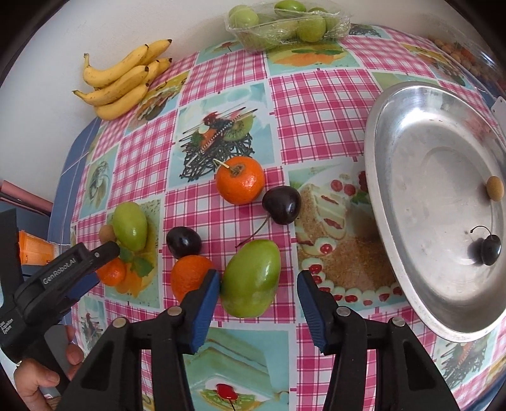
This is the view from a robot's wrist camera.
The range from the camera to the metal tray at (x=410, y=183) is 12 cm.
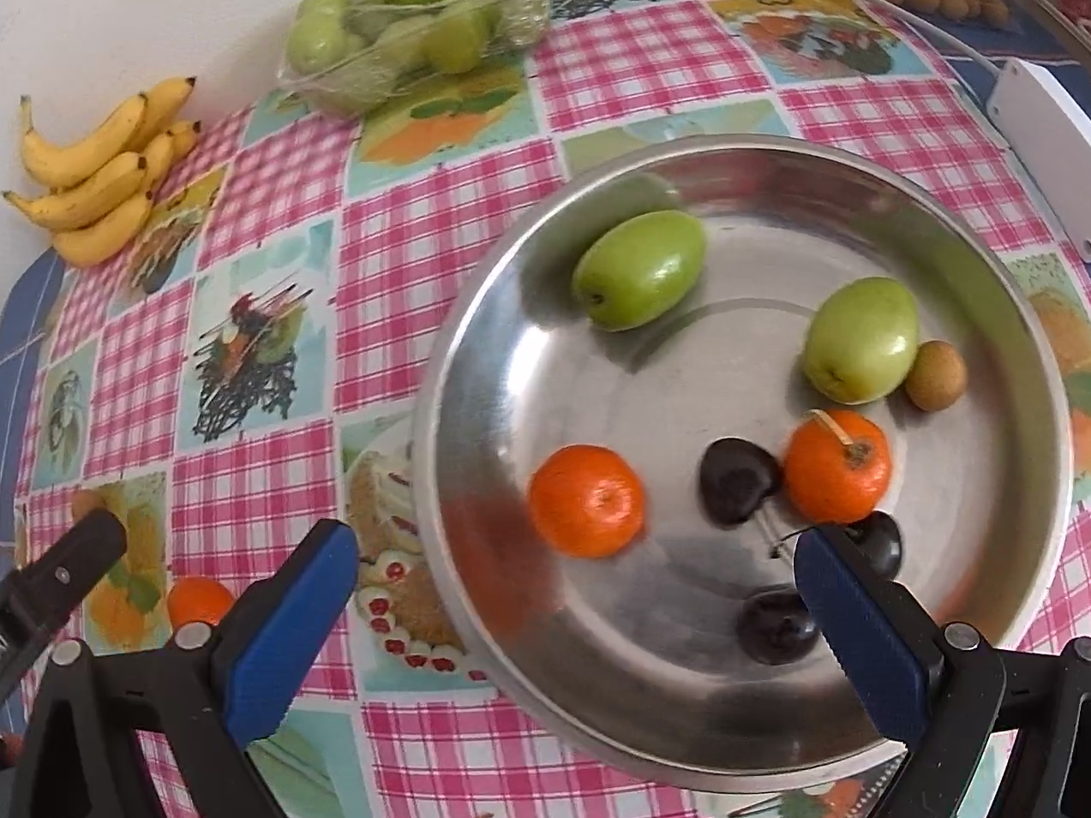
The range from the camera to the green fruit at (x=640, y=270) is 18 cm.
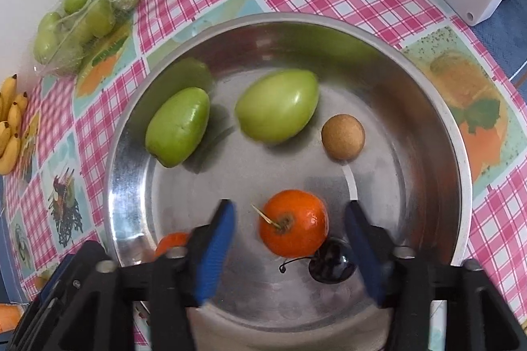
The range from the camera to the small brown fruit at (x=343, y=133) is 13 cm.
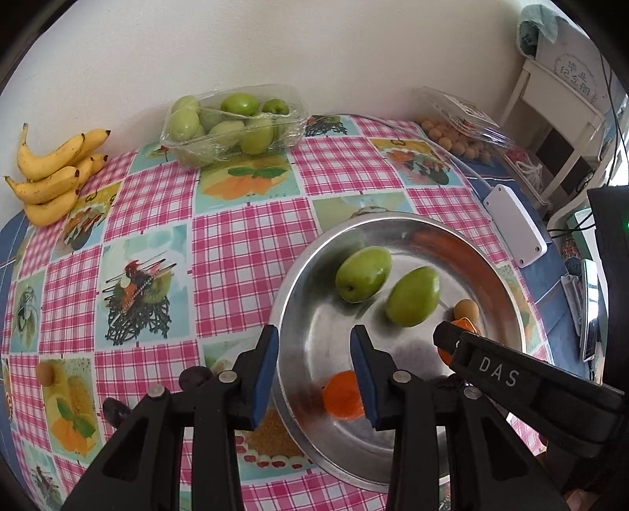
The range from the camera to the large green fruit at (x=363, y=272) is 18 cm.
